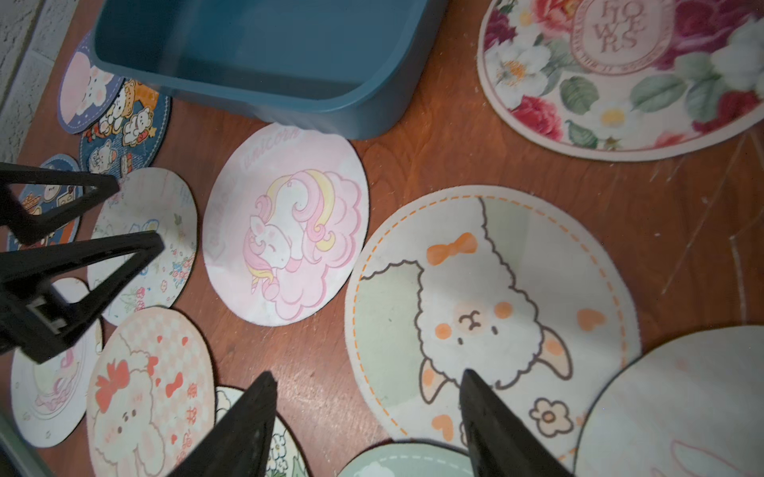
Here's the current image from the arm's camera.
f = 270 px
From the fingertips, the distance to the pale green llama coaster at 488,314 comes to 0.11m.
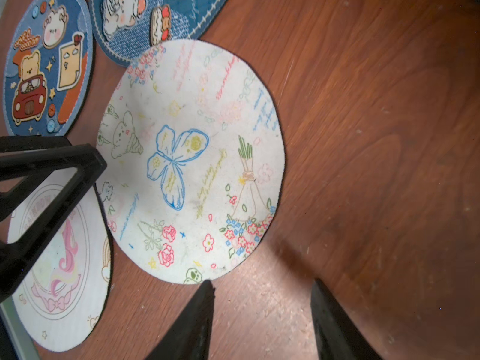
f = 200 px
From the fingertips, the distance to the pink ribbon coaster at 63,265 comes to 0.22m.
